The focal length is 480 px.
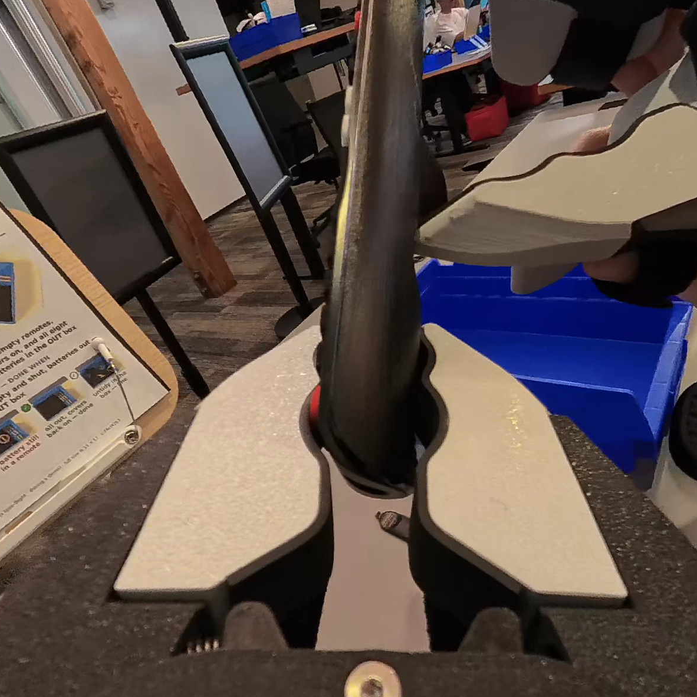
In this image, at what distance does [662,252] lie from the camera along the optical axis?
13.7 centimetres

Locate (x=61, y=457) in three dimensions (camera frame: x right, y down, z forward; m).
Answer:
(-0.231, 0.089, 0.401)

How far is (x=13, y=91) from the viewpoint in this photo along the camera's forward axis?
11.494 feet

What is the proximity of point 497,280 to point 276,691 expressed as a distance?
1.872ft

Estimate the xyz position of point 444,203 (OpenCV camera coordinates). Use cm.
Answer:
(2.9, -4.3, 14.0)

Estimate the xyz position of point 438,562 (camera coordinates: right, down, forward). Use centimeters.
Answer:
(1.4, 3.2, 6.9)

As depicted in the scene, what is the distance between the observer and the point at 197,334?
2881 millimetres

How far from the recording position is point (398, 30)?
4.79 inches

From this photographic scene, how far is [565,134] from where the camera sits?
1363 mm

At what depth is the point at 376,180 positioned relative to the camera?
105 mm

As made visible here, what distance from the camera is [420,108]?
0.121 metres

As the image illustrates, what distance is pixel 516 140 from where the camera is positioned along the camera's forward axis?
1484 millimetres

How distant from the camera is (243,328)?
2724 mm
